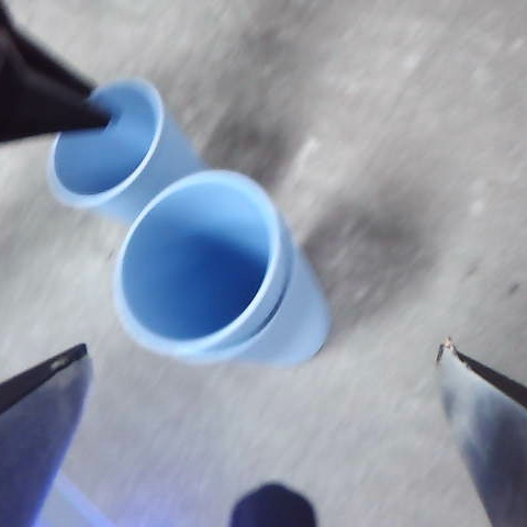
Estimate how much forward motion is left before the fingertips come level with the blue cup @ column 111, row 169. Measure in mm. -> That'd be 237mm.
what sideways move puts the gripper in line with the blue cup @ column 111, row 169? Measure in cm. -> About 10.9cm to the left.
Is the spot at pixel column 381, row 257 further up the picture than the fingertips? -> Yes.
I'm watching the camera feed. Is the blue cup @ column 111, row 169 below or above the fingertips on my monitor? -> The blue cup @ column 111, row 169 appears above the fingertips in the image.
